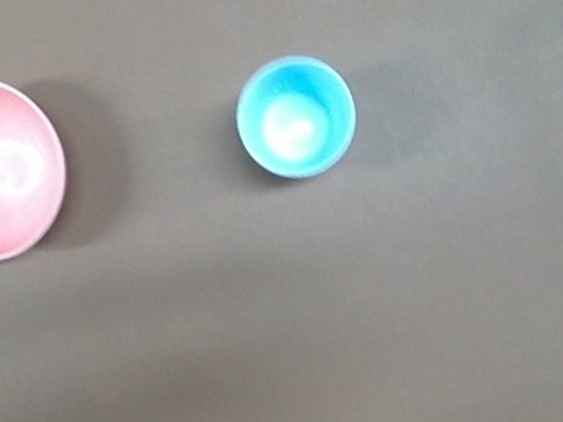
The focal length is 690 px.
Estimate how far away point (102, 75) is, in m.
0.543
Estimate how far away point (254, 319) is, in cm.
55.8
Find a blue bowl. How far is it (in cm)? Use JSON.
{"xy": [295, 104], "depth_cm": 52.3}
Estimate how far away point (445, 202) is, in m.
0.530
